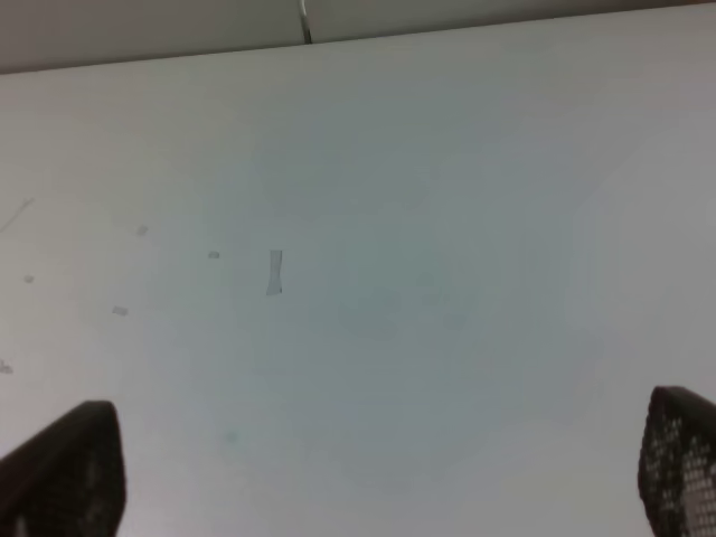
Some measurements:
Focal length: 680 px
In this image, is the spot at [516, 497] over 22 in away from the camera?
No.
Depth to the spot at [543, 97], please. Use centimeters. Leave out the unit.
59.8
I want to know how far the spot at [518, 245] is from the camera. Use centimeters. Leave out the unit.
48.9
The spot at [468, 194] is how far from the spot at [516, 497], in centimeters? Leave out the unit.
24.0
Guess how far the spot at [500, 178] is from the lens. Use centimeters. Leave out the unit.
53.6
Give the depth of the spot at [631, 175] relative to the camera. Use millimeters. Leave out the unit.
523
